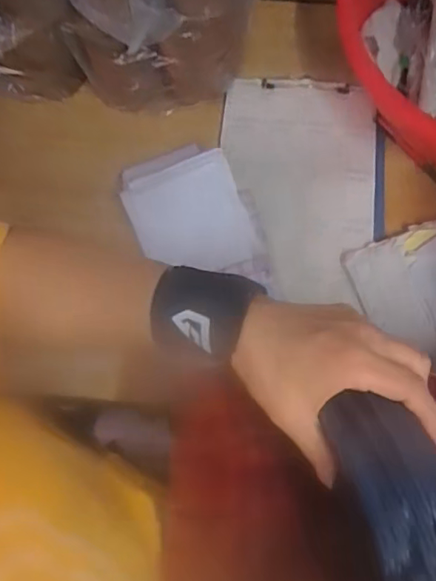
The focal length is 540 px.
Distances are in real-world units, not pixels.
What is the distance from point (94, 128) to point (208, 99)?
6.25 inches

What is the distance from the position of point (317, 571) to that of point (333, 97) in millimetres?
617

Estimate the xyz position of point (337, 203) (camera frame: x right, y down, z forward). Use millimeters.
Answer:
(153, -104, 678)

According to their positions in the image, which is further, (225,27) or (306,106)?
(306,106)

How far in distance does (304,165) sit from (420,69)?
0.563 ft

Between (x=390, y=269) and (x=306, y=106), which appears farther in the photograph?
(x=306, y=106)

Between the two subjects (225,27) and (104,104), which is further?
(104,104)

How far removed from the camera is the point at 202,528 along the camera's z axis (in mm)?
353

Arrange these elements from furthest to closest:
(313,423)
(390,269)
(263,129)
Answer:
(263,129), (390,269), (313,423)

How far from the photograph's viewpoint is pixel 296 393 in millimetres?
292

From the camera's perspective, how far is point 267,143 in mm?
734

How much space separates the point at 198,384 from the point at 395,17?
59.9 centimetres

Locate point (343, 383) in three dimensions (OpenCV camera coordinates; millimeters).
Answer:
(68, 50, 281)

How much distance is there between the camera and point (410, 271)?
24.67 inches

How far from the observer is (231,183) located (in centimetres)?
63.6

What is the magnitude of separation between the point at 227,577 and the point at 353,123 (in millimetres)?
591

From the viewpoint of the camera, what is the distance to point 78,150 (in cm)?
78.6

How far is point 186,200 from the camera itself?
0.640 metres

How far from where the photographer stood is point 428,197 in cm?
67.6

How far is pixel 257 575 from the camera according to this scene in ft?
1.113

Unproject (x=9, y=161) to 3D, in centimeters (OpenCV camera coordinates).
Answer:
(-27.5, -16.7, 81.7)

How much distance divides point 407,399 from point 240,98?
0.572 meters

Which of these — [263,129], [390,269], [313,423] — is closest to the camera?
[313,423]
